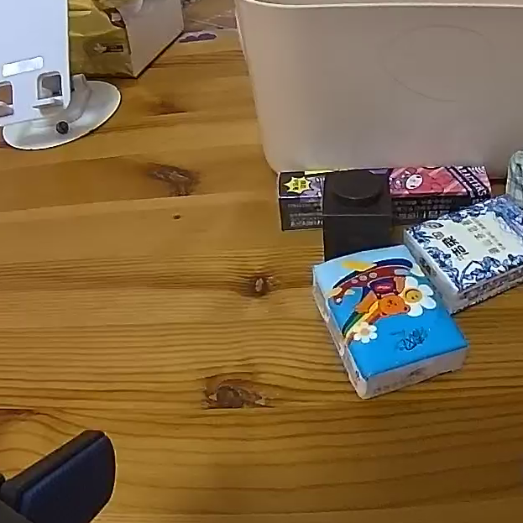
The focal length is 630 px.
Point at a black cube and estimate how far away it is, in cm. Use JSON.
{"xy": [358, 214], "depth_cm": 28.9}
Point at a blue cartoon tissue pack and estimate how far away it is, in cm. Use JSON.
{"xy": [389, 323], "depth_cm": 26.7}
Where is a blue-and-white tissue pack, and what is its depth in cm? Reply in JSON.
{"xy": [480, 251], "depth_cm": 29.3}
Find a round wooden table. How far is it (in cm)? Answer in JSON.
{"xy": [53, 319], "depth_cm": 30.5}
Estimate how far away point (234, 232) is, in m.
0.34
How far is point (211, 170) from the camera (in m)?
0.38
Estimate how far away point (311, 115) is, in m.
0.31
